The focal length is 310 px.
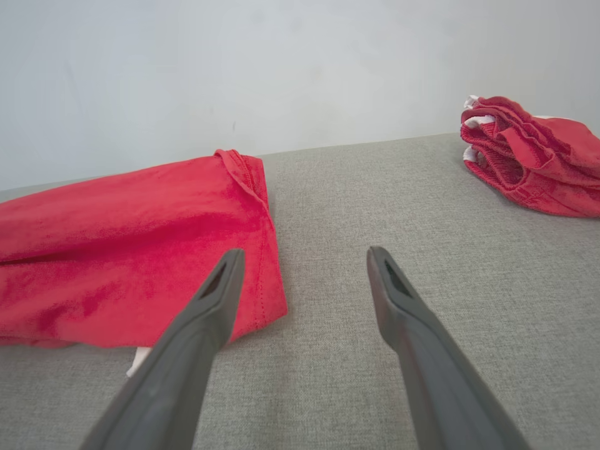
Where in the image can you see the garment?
(102, 250)

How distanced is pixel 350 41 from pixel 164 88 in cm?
32.9

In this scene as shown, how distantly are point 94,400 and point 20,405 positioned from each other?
0.05m

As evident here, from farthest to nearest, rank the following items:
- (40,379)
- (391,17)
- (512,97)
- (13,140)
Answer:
1. (13,140)
2. (512,97)
3. (391,17)
4. (40,379)

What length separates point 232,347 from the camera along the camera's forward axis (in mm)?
168

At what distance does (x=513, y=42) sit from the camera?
478 millimetres

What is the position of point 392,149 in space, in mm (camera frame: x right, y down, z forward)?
(114, -94, 374)

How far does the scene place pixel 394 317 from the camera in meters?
0.08

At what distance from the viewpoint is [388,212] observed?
0.25 m

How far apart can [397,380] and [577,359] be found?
0.298ft

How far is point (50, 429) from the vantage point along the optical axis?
14.8cm

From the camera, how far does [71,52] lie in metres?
0.54

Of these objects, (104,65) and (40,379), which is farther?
(104,65)

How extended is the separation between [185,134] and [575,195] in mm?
590

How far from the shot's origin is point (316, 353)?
0.16 metres

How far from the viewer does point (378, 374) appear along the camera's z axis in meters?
0.14

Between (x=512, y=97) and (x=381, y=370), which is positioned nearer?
(x=381, y=370)

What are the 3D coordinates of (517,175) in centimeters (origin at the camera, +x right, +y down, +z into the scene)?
(17.8, -4.1, 23.9)
